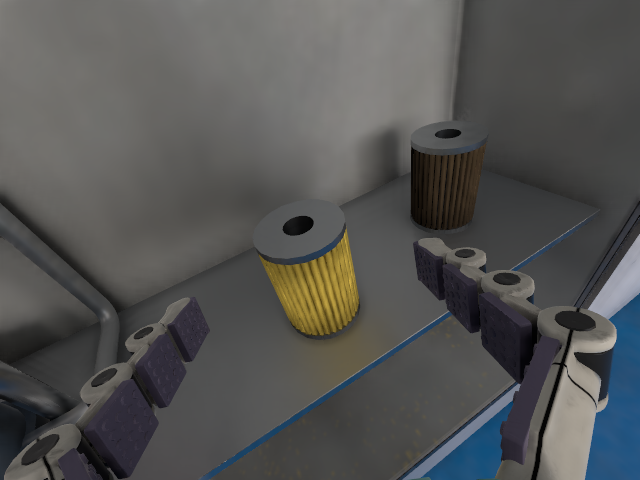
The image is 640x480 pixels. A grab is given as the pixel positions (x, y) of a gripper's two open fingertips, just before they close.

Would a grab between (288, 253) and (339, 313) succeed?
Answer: No

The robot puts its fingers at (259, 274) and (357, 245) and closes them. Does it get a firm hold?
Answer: Yes

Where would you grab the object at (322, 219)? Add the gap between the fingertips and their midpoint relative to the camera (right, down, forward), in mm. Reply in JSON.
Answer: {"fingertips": [[253, 272], [360, 237]], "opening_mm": 90, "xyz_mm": [-10, 12, 222]}

